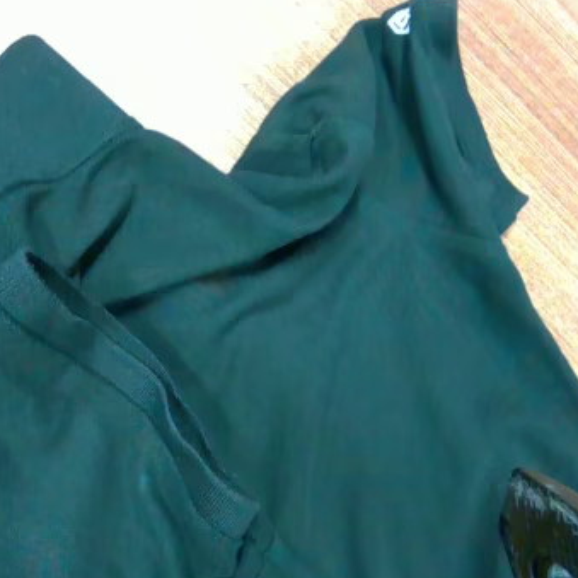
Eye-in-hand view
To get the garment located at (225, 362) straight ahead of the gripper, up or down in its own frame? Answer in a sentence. In the gripper's frame, the vertical direction toward the garment located at (225, 362) is down.
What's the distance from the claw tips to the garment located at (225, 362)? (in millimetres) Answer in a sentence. The garment is located 153 mm from the end effector's fingertips.
